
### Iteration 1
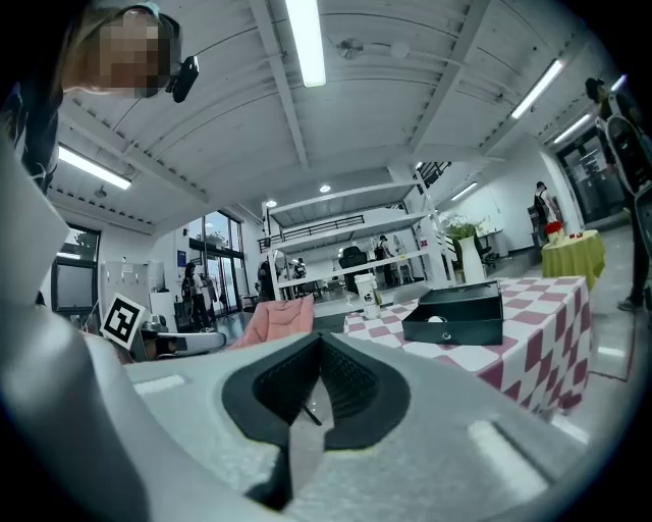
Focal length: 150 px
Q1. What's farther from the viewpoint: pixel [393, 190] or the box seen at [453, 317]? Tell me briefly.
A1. Pixel [393, 190], it's more distant.

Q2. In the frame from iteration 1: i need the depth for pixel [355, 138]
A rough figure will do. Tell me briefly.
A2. The camera is 2.1 metres from pixel [355, 138].

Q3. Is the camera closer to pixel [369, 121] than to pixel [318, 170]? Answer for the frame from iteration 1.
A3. Yes.


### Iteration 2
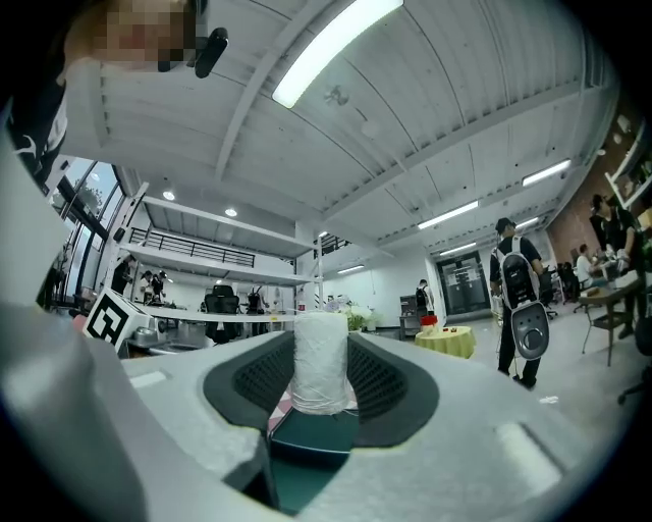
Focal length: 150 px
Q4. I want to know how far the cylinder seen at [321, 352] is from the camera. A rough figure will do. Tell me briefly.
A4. I'd say 0.1 metres.

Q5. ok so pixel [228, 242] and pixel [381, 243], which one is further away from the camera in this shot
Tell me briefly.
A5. Pixel [381, 243] is more distant.

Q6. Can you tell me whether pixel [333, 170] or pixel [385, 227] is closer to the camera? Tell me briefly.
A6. Pixel [333, 170] is closer to the camera.

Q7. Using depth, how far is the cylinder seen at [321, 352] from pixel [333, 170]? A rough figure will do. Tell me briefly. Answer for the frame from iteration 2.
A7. About 2.4 metres.

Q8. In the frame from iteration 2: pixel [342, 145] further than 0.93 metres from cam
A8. Yes.

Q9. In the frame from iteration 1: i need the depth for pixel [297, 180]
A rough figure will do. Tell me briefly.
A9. Roughly 2.4 metres.

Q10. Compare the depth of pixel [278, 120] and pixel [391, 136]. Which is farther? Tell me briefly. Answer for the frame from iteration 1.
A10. pixel [391, 136]

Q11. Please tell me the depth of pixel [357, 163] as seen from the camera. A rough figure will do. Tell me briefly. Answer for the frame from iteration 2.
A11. Roughly 1.9 metres from the viewpoint.

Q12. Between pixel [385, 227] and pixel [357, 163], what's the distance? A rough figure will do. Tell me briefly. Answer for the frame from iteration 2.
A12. About 2.1 metres.

